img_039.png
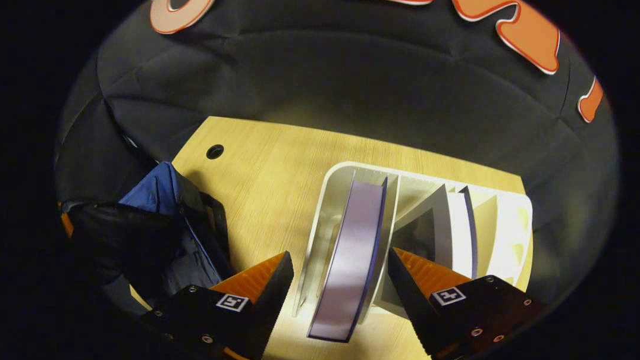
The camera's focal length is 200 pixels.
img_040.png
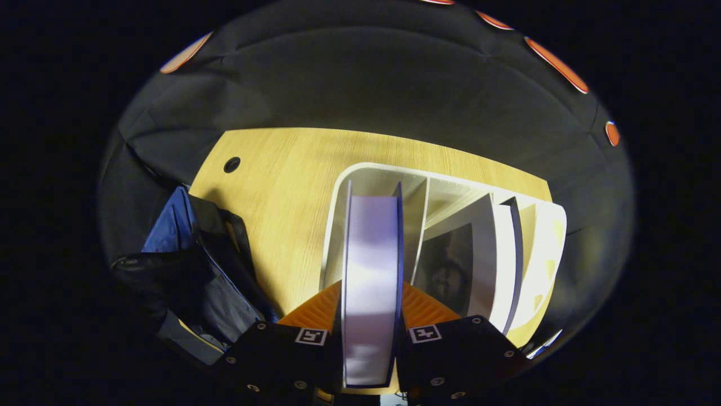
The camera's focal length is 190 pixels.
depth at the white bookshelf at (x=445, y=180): 0.156 metres.
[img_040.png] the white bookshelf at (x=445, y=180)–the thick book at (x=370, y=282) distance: 0.121 metres.
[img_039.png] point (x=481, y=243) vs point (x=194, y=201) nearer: Point (x=481, y=243).
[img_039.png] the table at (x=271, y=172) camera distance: 0.417 metres.
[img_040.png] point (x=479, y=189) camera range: 0.158 metres.
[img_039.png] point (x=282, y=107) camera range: 0.414 metres.
